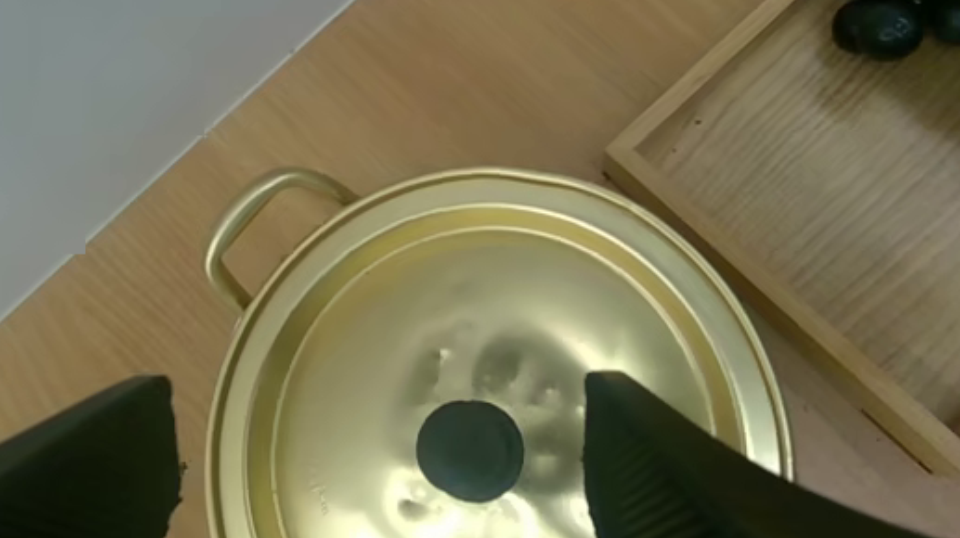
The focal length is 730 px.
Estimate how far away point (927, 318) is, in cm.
25.5
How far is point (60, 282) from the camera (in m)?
0.339
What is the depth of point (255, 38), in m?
0.326
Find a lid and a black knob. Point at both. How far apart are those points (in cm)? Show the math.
Lid: at (407, 336), depth ≈ 22.0 cm
Black knob: at (468, 451), depth ≈ 18.4 cm
Difference across the image ≈ 3.0 cm
Depth difference = 22.0 − 18.4 = 3.6 cm
Total distance = √(difference across the image² + depth difference²) = √(3.0² + 3.6²) = 4.7 cm
